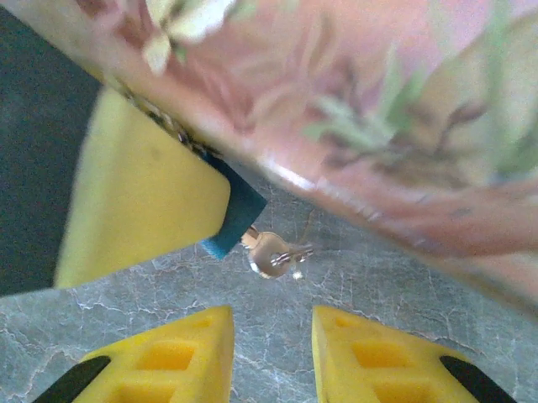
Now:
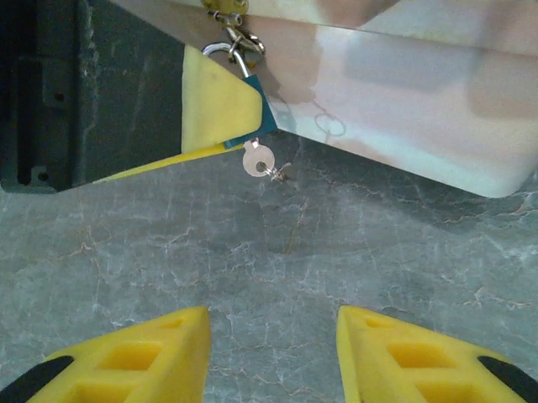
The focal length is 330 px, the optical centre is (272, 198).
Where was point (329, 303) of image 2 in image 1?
hidden
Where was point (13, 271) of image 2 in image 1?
out of view
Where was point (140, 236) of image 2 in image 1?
hidden
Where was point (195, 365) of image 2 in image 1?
on the gripper
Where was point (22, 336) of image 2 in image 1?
out of view
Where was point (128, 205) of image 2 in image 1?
hidden
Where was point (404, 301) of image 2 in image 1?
[471, 334]
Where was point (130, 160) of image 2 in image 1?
moved
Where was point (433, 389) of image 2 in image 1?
on the gripper
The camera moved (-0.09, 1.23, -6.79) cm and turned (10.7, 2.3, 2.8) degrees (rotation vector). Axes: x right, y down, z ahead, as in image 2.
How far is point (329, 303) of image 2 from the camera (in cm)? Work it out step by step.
In image 1: hidden, so can't triangulate
Depth by eye: about 19.6 cm
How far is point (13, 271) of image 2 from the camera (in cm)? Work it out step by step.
In image 1: out of view, so can't triangulate
Depth by eye: about 30.0 cm
